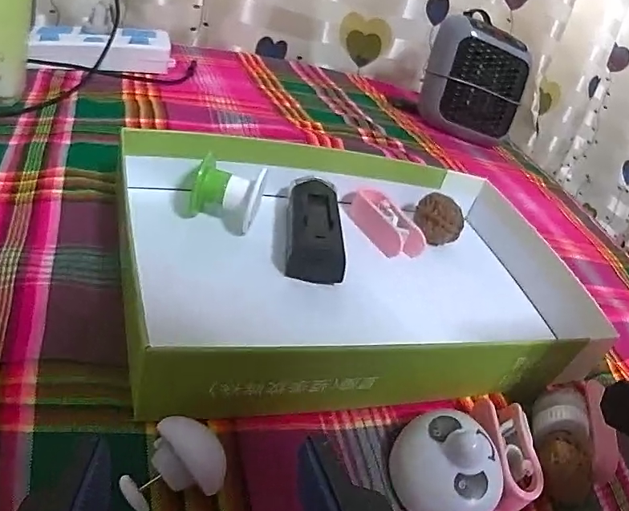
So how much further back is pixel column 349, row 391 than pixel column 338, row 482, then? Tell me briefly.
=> 7.3 cm more distance.
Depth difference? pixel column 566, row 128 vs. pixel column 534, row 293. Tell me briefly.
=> Around 49.0 cm, I think.
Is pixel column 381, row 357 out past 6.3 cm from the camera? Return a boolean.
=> true
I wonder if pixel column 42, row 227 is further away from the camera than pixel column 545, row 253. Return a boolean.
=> false
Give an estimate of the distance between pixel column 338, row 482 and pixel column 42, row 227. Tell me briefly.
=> My estimate is 18.1 cm.
